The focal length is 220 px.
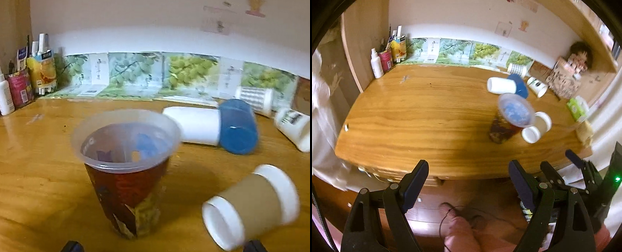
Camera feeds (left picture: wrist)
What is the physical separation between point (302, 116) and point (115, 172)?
35.9cm

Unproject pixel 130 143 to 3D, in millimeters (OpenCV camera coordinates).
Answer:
(-24, 16, 217)

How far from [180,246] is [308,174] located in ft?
0.828

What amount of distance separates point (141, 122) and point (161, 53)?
1.322 feet

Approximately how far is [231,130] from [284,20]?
1.196 ft

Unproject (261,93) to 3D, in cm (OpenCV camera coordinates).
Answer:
(22.7, -8.0, 45.0)

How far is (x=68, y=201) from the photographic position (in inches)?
9.91

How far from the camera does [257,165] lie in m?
0.315

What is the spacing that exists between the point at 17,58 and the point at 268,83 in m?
0.632

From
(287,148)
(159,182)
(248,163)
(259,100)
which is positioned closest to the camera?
(159,182)

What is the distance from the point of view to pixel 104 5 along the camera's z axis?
0.532 m

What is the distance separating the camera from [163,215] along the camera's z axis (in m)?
0.233

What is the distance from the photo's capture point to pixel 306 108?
0.522 meters

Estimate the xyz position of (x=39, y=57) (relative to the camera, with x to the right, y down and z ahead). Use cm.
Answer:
(-31.2, -20.4, 54.2)

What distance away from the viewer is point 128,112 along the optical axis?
0.209m

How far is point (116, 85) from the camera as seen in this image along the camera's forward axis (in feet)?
2.049

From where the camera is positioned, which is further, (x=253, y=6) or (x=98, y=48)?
(x=98, y=48)

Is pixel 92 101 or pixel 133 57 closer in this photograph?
pixel 92 101

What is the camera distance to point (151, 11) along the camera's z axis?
51.9cm

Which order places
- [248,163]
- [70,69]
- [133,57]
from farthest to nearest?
[70,69]
[133,57]
[248,163]

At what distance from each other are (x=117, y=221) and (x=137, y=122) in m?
0.093

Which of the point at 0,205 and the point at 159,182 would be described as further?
the point at 0,205

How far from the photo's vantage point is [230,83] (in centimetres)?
56.0
